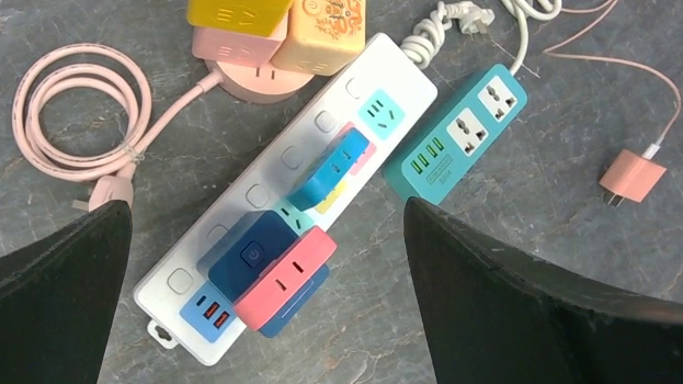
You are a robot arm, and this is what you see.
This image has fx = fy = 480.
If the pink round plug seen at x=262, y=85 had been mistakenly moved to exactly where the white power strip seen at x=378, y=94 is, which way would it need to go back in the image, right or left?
Left

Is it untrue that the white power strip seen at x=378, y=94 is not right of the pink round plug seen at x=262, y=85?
Yes

